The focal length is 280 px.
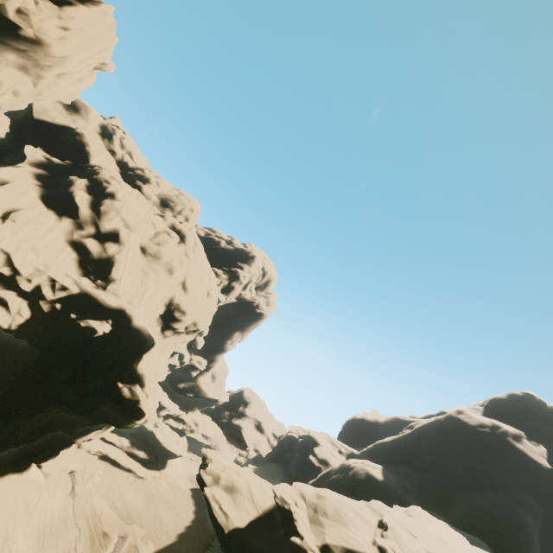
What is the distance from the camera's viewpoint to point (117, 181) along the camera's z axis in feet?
111

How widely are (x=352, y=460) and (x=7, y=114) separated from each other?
227ft

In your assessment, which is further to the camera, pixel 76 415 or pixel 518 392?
pixel 518 392

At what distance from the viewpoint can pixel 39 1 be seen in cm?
2023

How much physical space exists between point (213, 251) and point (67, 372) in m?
38.8

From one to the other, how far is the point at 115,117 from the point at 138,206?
38.1m

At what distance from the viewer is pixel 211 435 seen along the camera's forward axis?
6744 cm

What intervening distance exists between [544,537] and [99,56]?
76.2 m

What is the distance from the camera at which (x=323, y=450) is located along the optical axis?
5125 centimetres

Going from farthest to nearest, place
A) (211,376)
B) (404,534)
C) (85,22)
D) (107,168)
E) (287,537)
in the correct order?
(211,376)
(107,168)
(85,22)
(404,534)
(287,537)

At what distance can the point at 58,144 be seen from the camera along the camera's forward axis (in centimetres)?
3466

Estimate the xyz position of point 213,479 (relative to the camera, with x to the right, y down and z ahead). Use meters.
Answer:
(-5.19, 16.86, 22.91)

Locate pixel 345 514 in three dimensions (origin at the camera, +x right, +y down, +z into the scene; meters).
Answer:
(4.93, 17.10, 19.86)

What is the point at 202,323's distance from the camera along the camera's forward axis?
36.0m

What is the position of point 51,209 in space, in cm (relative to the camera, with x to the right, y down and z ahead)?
(-2038, -606, 2503)

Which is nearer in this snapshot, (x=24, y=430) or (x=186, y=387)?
(x=24, y=430)

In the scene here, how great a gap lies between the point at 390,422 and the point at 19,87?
84952mm

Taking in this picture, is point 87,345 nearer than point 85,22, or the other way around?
point 87,345

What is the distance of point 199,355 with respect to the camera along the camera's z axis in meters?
63.7

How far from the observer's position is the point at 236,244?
59500mm

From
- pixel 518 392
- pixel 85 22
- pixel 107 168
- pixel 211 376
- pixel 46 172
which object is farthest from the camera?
pixel 211 376

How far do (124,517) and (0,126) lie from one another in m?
48.1

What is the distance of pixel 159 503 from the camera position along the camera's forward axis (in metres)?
40.9
